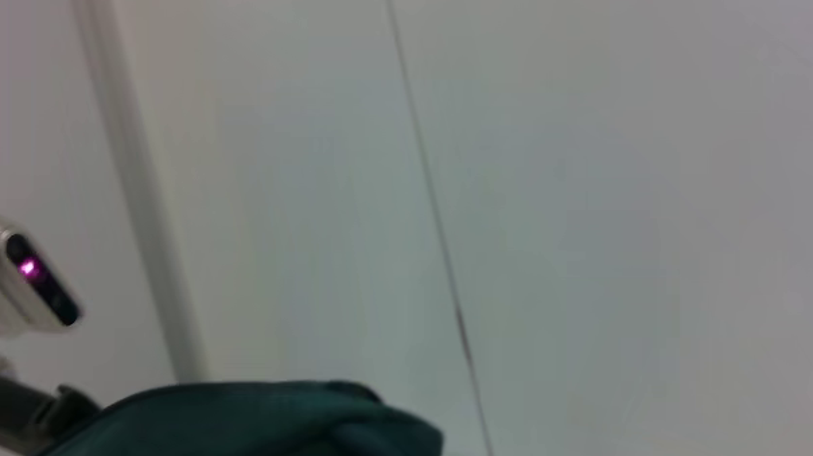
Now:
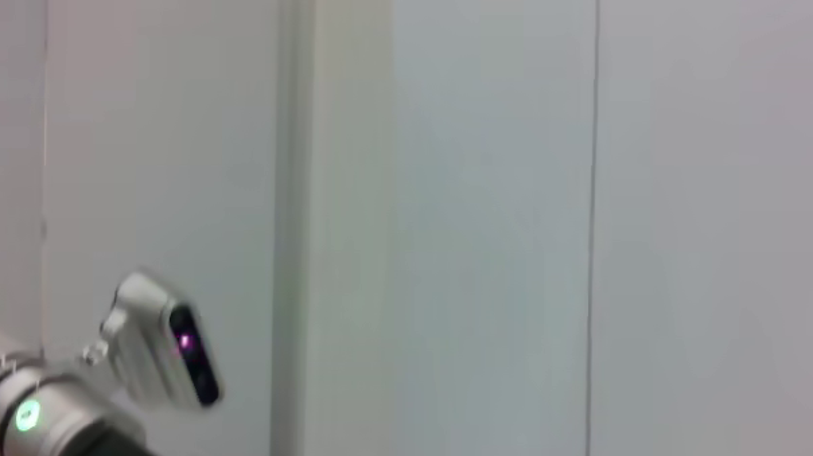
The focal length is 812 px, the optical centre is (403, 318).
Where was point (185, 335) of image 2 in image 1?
[27, 263]
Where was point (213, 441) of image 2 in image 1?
[118, 376]
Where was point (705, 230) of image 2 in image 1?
[502, 41]
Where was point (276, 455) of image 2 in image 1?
[183, 372]
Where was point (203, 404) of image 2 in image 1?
[65, 323]
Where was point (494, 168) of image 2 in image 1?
[304, 29]
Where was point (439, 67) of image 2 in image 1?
out of view
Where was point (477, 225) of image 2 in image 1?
[303, 92]
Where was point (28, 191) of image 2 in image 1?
out of view
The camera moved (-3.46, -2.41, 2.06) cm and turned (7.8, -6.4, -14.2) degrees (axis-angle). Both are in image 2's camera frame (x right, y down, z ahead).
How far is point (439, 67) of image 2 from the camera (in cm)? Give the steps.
Same point in image 1: out of view, so can't triangulate
Estimated depth ≈ 83.5 cm
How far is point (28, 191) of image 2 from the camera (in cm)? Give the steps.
Same point in image 1: out of view, so can't triangulate
Estimated depth ≈ 126.4 cm
